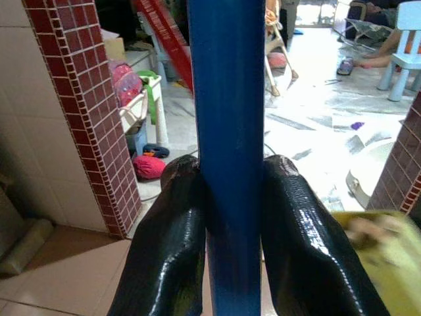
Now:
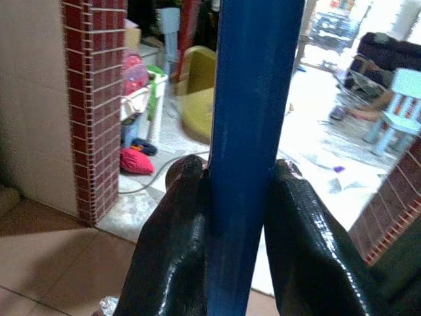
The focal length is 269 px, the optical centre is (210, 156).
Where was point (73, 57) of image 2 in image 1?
[61, 83]
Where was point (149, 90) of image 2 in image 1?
[145, 95]
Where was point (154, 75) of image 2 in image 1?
[147, 79]
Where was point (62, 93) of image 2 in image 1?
[62, 120]
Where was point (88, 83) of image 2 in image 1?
[82, 104]
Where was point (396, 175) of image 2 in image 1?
[413, 118]
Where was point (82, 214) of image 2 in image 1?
[111, 228]
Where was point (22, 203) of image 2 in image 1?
[56, 230]
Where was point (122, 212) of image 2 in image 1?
hidden
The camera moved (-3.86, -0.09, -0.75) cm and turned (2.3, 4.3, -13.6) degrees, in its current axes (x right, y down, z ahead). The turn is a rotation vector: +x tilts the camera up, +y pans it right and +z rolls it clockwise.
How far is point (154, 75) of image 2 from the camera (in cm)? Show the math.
Match in image 1: (147, 79)
Lens distortion: small
With the camera's turn undone = (147, 79) rotated by (-2.3, -4.3, 13.6) degrees = (145, 74)
Disparity in x = 145 - 154 = -9 px, too small to triangulate
Depth by eye: about 123.2 cm
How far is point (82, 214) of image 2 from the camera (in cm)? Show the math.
Match in image 1: (111, 228)
Lens distortion: small
With the camera's turn undone = (111, 228) rotated by (-2.3, -4.3, 13.6) degrees = (70, 213)
Disparity in x = 70 - 82 = -12 px
Pixels from centre = 70 - 210 = -140 px
Depth = (focal length * move right - pixels from centre * move ahead) / disparity = (269 * (-3.86) - (-140) * (-0.75)) / (-12) = (-1038.34 - 105) / (-12) = -1143.34 / (-12) = 95.3 cm
